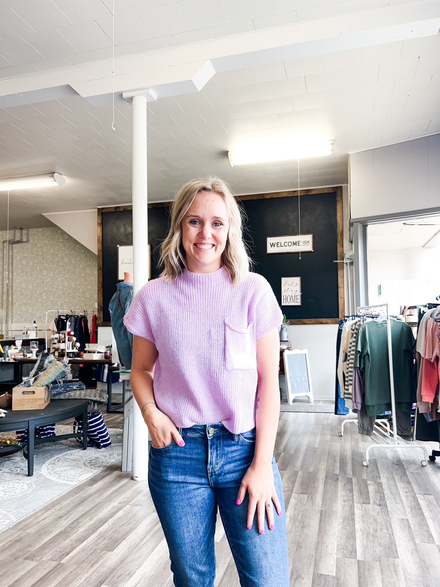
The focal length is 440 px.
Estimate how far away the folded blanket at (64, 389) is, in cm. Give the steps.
Edge pixels: (49, 391), (85, 388)
Actual size ≈ 37.6 cm
Size in the image = sqrt((85 - 49)^2 + (391 - 388)^2) = 36 px
Distance from the camera = focal length * actual size / size in the image = 440 * 37.6 / 36 = 459.6 cm
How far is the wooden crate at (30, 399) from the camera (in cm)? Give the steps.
Edge pixels: (12, 398), (50, 398)
Actual size ≈ 33.4 cm
Size in the image = 50 - 12 = 38 px
Distance from the camera = focal length * actual size / size in the image = 440 * 33.4 / 38 = 386.7 cm
